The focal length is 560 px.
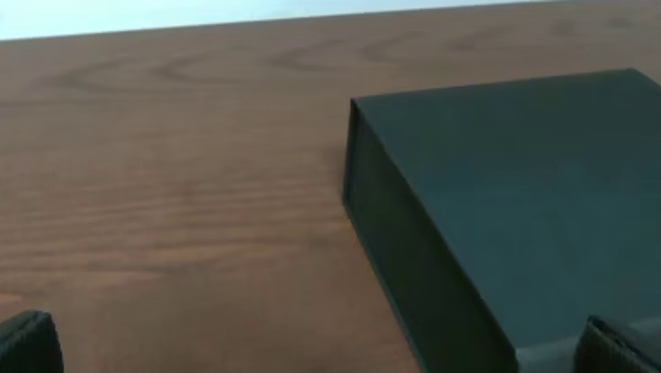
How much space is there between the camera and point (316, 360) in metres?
0.28

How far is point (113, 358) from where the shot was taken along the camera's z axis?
0.28 meters

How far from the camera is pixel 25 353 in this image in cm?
8.6

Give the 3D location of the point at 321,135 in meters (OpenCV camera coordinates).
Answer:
(-0.007, -0.041, 0.440)

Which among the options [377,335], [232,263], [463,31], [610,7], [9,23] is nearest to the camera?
[377,335]

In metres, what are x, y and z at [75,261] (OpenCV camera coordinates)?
(-0.148, 0.043, 0.323)

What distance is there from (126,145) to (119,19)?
22.5 centimetres

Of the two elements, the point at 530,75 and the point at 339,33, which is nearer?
the point at 530,75

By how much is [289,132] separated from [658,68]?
15.77 inches

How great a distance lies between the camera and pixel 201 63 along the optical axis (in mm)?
522

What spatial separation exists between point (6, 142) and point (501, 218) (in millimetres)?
355

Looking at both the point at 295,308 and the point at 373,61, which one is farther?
the point at 373,61

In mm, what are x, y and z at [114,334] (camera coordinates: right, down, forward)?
(-110, 75, 287)

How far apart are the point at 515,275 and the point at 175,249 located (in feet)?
0.65

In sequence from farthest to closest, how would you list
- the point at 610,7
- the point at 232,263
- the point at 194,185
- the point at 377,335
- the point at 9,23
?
the point at 610,7
the point at 9,23
the point at 194,185
the point at 232,263
the point at 377,335

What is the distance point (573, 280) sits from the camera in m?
0.22

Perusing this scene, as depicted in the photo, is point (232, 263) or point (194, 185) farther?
point (194, 185)

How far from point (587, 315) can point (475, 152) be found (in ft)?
0.33

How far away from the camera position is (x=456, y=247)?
0.23 m

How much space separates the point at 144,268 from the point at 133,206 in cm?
5.7

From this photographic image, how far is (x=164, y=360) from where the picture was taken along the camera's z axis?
0.28 metres

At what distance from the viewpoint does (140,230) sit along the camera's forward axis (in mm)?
345

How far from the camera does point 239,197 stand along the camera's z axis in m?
0.38
